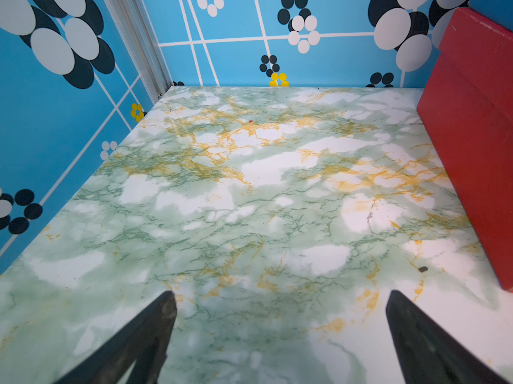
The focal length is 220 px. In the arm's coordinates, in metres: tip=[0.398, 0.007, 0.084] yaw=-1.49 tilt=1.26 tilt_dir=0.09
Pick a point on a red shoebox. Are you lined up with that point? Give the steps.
Red shoebox: at (495, 107)
Spot straight below the gripper: (280, 341)
Gap right in the image: about 0.182 m
Gap up in the image: about 0.135 m
Image right, in the arm's axes = (cos(yaw), sin(yaw)) = (cos(-1.49), sin(-1.49)) = (0.081, -0.997)
Image up, in the arm's axes = (-sin(yaw), cos(yaw)) = (0.997, 0.081)
Move = gap right * image right + gap up * image up = 0.182 * (0.081, -0.997) + 0.135 * (0.997, 0.081) = (0.149, -0.171) m
Goal = tip + move = (0.398, 0.007) + (0.149, -0.171) = (0.547, -0.164) m
Distance to move = sqrt(0.149^2 + (-0.171)^2) = 0.227 m
Lined up (within 0.02 m)? 0.227 >= 0.02, so no
